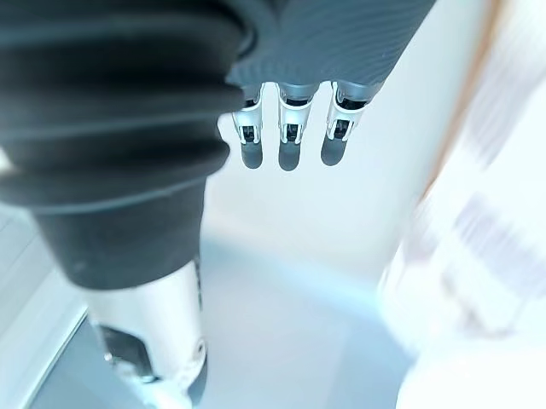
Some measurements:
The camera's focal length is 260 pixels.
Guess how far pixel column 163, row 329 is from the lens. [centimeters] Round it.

8

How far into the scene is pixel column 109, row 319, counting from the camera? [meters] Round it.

0.07

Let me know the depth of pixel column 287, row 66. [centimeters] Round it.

7

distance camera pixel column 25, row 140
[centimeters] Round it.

5

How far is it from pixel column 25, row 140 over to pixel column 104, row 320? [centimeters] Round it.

5

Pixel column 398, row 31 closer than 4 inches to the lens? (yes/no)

Yes.

